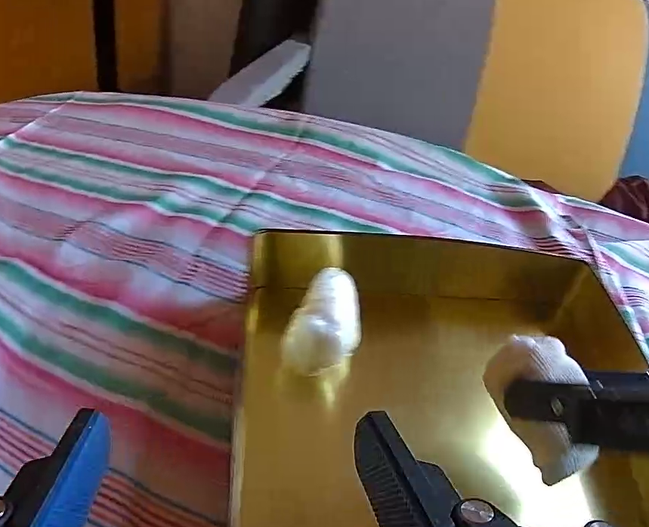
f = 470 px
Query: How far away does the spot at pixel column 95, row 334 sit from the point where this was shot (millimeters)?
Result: approximately 268 mm
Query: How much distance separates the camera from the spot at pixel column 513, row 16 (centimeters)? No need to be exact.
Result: approximately 83 cm
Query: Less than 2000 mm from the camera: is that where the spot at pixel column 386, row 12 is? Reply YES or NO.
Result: YES
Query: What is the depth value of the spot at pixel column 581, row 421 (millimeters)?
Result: approximately 141 mm
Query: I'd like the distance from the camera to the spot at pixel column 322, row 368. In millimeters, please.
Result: approximately 267 mm
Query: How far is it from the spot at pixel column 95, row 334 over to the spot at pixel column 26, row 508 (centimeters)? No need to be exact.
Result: approximately 22 cm
